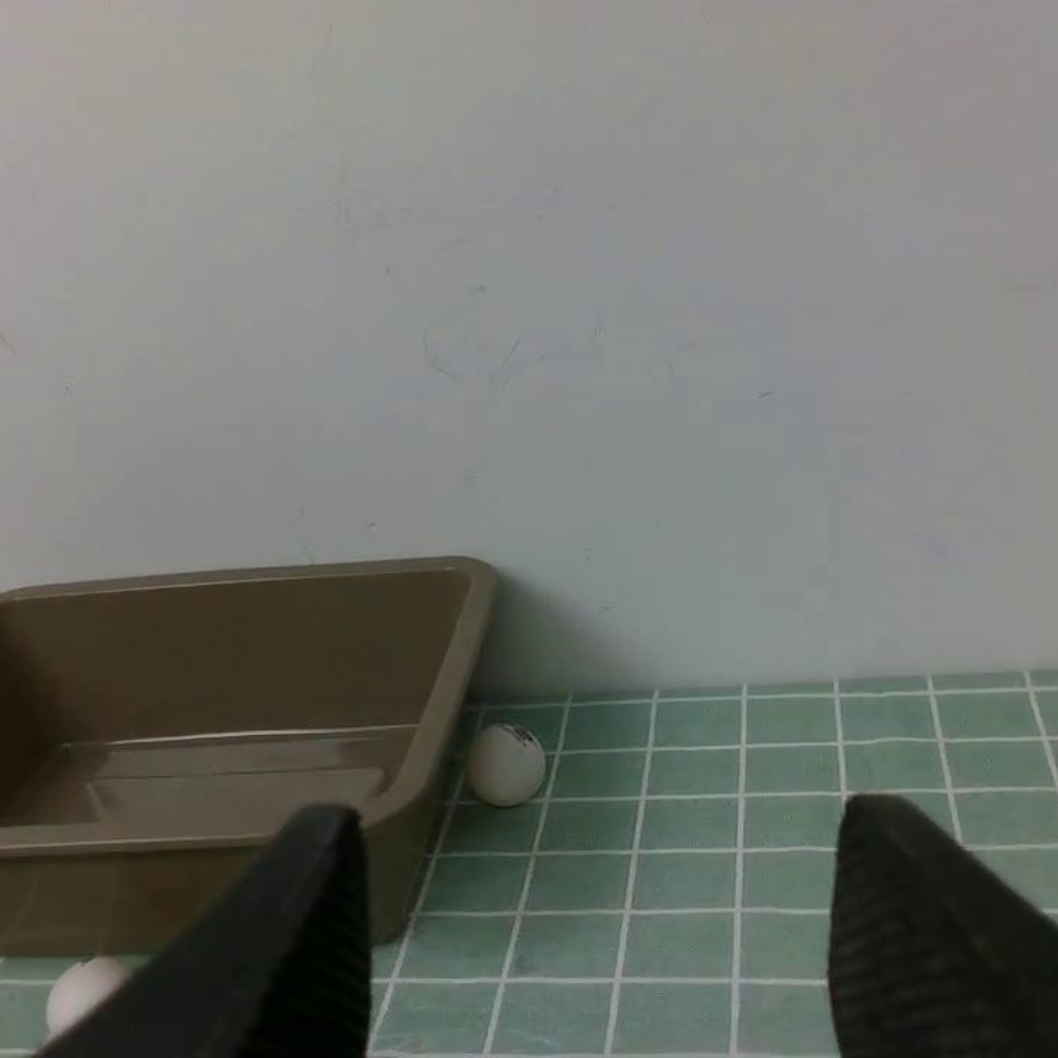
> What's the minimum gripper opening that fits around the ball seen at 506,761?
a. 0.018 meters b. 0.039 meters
b.
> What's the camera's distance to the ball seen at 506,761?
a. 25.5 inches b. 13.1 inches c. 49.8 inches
a.
